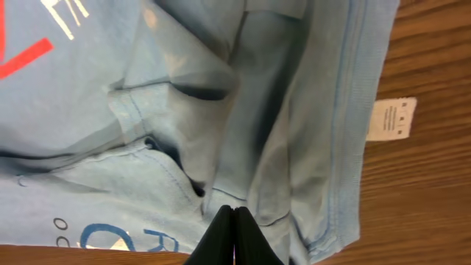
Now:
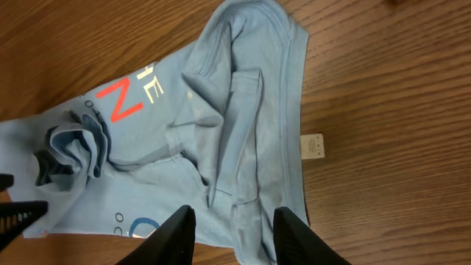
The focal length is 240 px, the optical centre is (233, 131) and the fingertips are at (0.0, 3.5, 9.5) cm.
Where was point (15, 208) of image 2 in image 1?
out of view
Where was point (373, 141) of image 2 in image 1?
out of view
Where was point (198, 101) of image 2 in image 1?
[172, 37]
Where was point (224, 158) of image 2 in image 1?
[227, 139]
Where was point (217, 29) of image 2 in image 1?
out of view
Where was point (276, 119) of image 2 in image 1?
[333, 72]
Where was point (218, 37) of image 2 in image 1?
out of view
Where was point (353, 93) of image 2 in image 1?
out of view
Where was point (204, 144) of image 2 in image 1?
[196, 130]
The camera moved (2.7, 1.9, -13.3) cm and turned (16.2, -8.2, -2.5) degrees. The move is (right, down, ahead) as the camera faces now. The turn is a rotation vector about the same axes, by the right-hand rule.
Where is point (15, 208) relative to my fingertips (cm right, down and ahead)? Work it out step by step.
Match in image 1: out of view, so can't triangulate
Estimated depth ≈ 22.5 cm
Right of the camera ≈ -20.8 cm
Down from the camera ≈ 7.4 cm
Offset = (right, down, depth) − fingertips = (-20.8, 7.4, 22.5) − (0.0, 3.5, 9.5) = (-20.8, 3.9, 13.0) cm
Between the fingers? no
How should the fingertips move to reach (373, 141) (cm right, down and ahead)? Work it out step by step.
Match in image 1: out of view, so can't triangulate
Estimated depth ≈ 23.7 cm
Right of the camera ≈ 14.0 cm
Down from the camera ≈ 1.0 cm
Offset = (right, down, depth) − fingertips = (14.0, 1.0, 23.7) − (0.0, 3.5, 9.5) = (14.0, -2.5, 14.2) cm
Between the fingers? no
